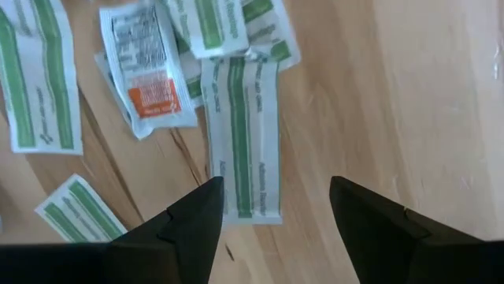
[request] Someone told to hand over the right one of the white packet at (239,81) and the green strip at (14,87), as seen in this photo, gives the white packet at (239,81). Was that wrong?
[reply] no
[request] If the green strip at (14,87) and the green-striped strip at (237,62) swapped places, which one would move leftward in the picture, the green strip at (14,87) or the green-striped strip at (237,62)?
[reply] the green-striped strip
